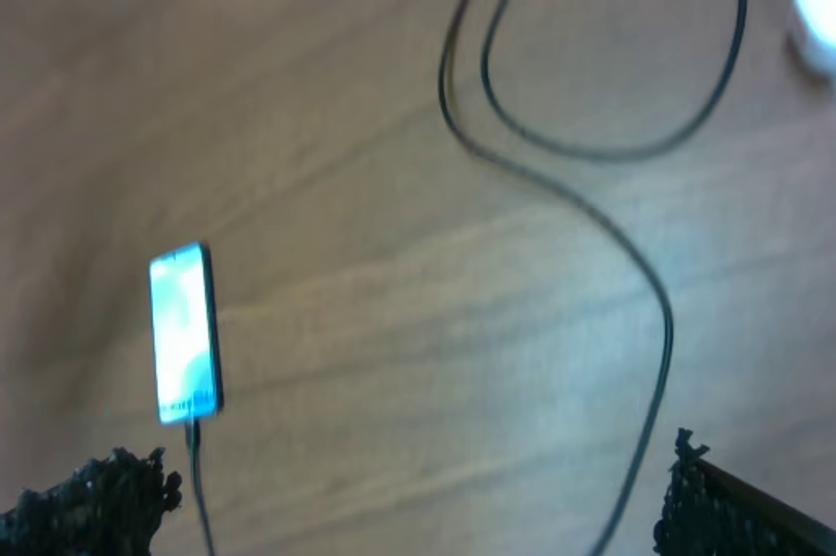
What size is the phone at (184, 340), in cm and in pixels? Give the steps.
Real size ≈ 16.2 cm
Edge pixels: (178, 249), (191, 419)
Size in pixels = √((191 - 178)² + (419 - 249)²) = 170 px
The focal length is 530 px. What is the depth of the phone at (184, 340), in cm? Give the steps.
Distance from the camera = focal length × real size / size in pixels = 530 × 16.2 / 170 = 50.5 cm
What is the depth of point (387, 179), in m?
0.43
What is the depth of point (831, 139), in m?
0.30
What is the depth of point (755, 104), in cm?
32.2
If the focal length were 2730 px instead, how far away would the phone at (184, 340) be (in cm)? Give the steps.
Distance from the camera = focal length × real size / size in pixels = 2730 × 16.2 / 170 = 260.2 cm
